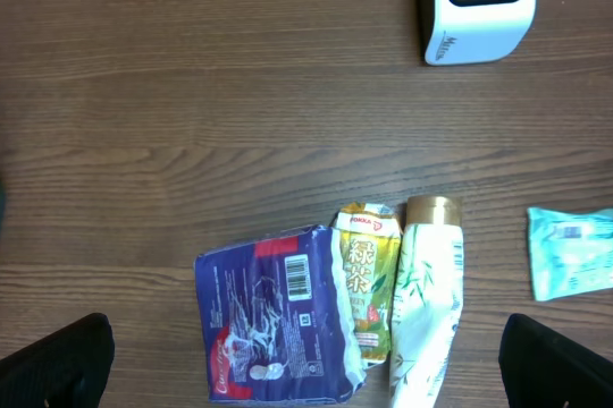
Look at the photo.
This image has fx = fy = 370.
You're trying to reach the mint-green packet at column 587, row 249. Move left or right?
right
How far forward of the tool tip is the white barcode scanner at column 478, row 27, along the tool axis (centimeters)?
approx. 29.8 centimeters
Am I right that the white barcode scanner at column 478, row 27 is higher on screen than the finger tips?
yes
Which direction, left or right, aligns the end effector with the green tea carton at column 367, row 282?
right
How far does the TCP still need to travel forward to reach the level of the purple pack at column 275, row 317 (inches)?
approx. 5.4 inches
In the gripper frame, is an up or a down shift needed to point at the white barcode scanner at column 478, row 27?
up
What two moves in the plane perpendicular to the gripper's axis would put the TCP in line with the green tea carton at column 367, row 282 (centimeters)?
right: 5.6 centimeters, then down: 12.2 centimeters
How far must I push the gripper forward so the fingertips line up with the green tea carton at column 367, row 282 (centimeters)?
approx. 17.7 centimeters
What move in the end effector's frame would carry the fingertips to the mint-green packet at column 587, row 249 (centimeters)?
right: 27.2 centimeters, then down: 11.8 centimeters, then forward: 22.1 centimeters
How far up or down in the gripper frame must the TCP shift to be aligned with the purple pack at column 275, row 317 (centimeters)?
down: 12.3 centimeters
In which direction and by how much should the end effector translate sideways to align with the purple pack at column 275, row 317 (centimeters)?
left: 1.8 centimeters
